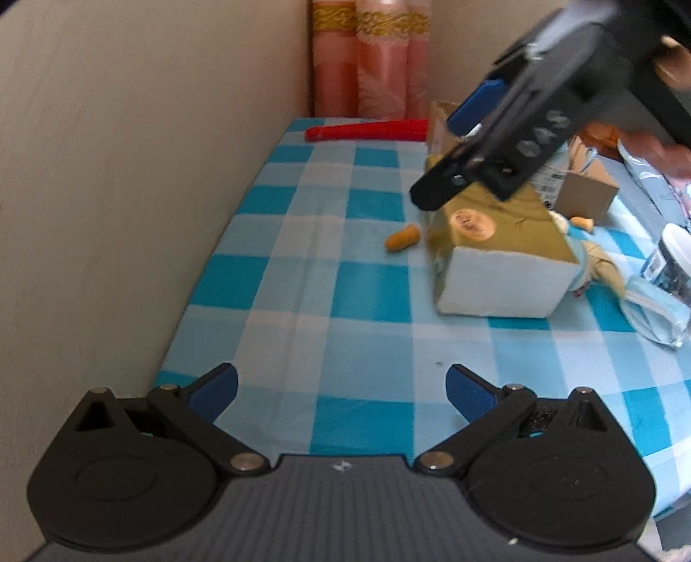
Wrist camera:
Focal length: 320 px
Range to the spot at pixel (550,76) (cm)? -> 7.9
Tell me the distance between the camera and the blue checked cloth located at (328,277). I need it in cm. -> 24.1
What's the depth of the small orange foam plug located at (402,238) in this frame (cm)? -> 25.5
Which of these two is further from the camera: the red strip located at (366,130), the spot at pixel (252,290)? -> red strip located at (366,130)
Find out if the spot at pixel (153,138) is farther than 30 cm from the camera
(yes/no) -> no
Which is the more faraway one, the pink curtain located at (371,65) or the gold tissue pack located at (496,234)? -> pink curtain
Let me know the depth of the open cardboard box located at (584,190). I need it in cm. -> 27.5
